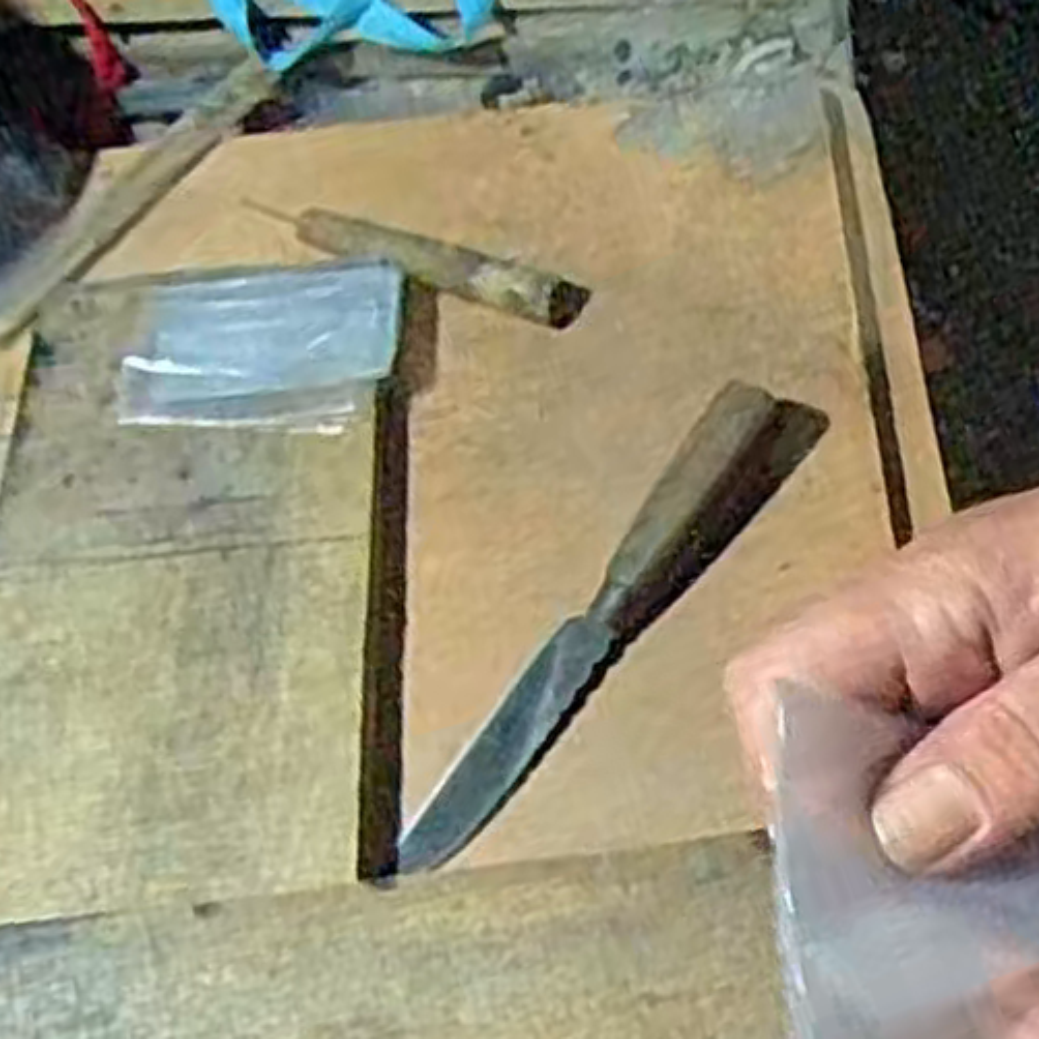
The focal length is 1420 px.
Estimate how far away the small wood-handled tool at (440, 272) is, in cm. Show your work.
Opposite edges: (247, 200), (583, 312)
True size across the view ≈ 17.0 cm
Size in the image = √((583 − 247)² + (312 − 200)²) = 354 px
Distance = focal length × true size ÷ size in the image = 1420 × 17.0 ÷ 354 = 68.2 cm
